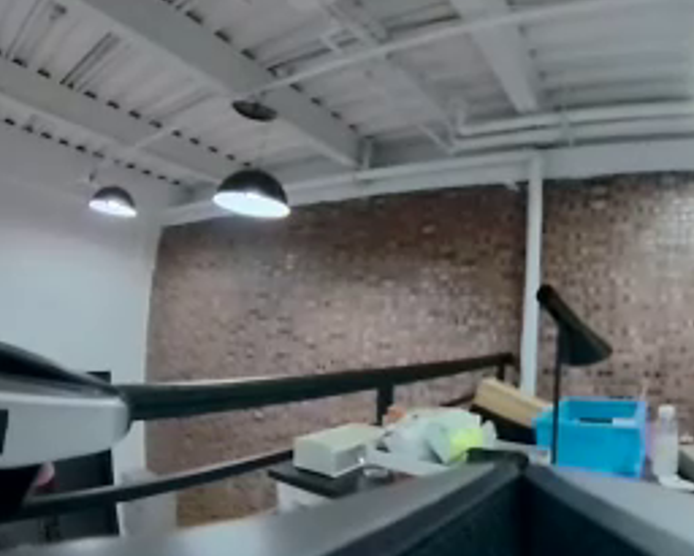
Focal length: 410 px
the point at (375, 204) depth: 3.93 meters.
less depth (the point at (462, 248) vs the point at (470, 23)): The point at (470, 23).
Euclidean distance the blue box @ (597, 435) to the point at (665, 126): 2.32 meters.
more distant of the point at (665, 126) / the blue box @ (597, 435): The point at (665, 126).
